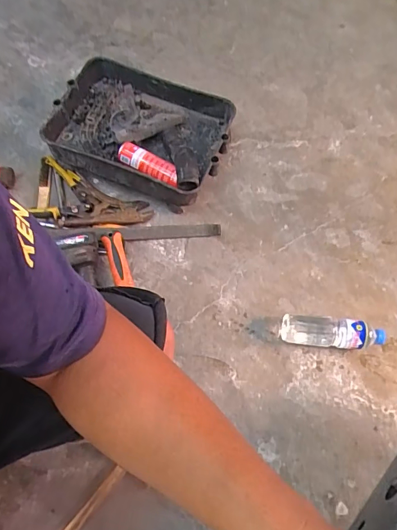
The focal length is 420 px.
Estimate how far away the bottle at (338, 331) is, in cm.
90.7
